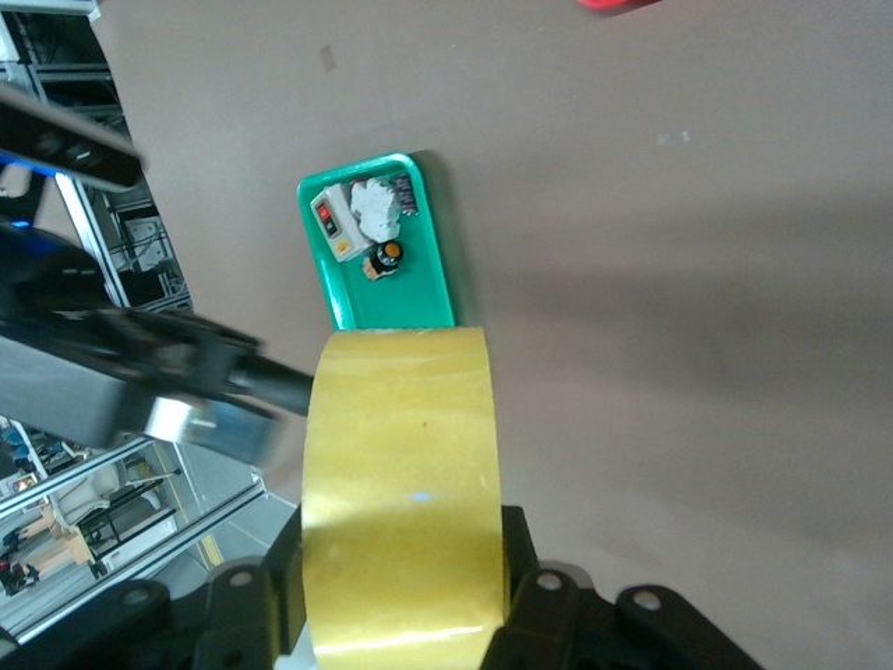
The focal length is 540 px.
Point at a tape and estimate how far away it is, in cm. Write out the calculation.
Location: (405, 589)
Endpoints: (302, 503), (498, 498)
Apparent size = √((498 − 302)² + (503 − 498)²) = 196 px
Physical size ≈ 4.9 cm
Depth = focal length × physical size / apparent size = 540 × 4.9 / 196 = 13.5 cm
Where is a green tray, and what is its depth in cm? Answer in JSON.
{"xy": [410, 299], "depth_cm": 78.9}
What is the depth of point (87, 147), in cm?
20.5
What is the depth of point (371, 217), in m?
0.738
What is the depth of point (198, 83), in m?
0.952
